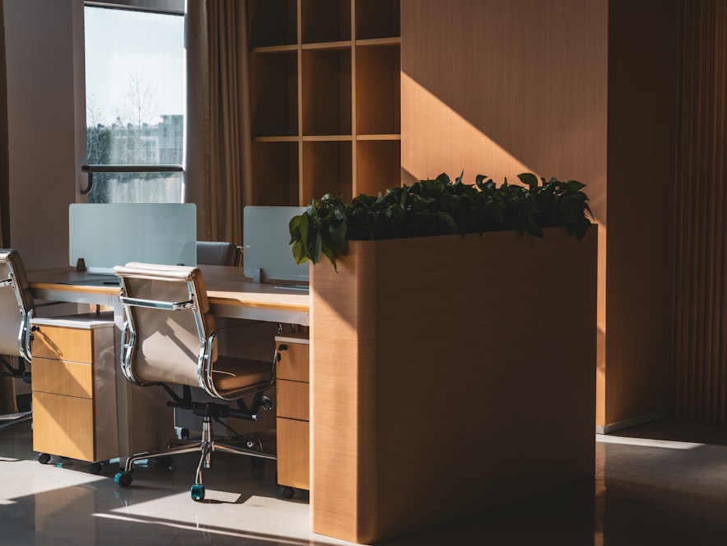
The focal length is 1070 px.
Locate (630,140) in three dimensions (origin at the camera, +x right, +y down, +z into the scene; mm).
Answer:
(1333, -660, 5344)

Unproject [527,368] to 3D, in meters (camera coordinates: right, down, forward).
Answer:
(0.65, 0.38, 4.25)

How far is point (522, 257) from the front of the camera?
418 centimetres

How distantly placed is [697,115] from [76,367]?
3389mm

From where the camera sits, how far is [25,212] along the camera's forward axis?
6.25 m

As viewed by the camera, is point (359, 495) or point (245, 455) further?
point (245, 455)

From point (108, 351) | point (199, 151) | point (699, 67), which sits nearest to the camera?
point (108, 351)

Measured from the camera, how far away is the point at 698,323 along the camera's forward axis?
5672 mm

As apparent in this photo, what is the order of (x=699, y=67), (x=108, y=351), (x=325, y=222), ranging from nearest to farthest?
(x=325, y=222)
(x=108, y=351)
(x=699, y=67)

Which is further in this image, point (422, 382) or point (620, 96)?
point (620, 96)

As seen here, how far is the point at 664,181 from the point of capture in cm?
561

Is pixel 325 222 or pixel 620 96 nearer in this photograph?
pixel 325 222

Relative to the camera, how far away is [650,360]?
561cm

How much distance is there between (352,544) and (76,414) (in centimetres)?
161

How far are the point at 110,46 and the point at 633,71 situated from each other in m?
3.31

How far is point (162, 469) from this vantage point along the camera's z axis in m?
4.79

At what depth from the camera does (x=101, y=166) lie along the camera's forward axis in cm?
673

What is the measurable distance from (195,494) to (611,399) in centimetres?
222

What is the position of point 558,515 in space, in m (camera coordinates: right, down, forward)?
(0.74, 0.91, 4.04)

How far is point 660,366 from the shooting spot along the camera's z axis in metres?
5.69

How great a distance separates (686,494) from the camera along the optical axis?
171 inches

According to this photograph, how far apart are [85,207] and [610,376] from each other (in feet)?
9.05

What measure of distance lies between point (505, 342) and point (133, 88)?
3.75 m
